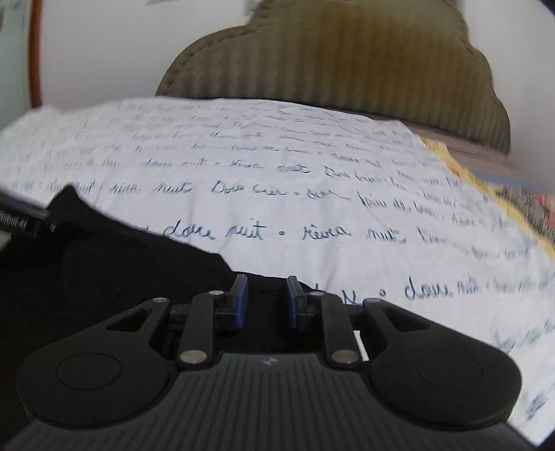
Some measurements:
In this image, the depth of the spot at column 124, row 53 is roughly 32.2 inches.
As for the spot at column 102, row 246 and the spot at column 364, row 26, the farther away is the spot at column 364, row 26.
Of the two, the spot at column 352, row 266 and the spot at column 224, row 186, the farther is the spot at column 224, row 186.
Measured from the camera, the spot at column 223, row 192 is 9.8 inches away.
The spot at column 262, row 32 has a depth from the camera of 30.8 inches.
